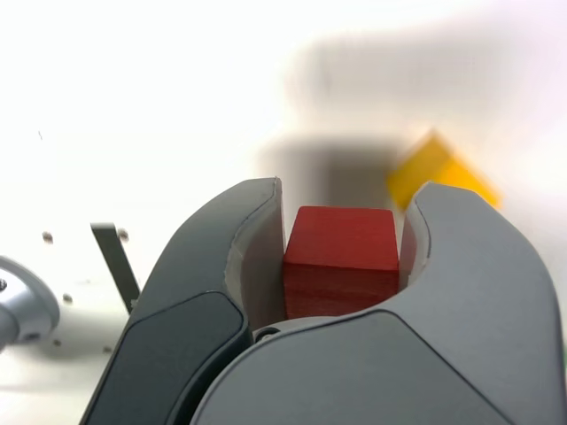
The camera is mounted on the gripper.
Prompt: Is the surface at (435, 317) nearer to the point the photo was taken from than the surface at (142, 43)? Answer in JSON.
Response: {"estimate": true}

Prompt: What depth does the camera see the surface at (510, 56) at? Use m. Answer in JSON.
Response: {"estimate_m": 0.181}

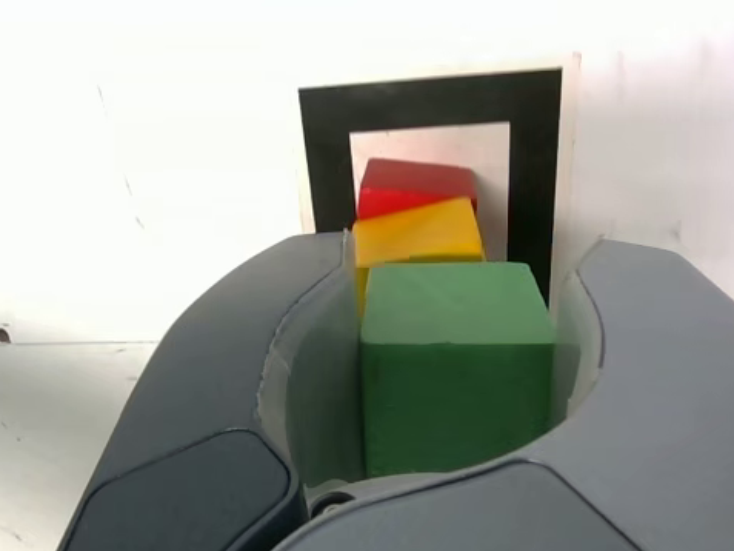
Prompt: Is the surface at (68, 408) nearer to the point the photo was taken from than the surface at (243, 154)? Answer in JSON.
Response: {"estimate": false}

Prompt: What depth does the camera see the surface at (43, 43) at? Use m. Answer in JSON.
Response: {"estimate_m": 0.230}

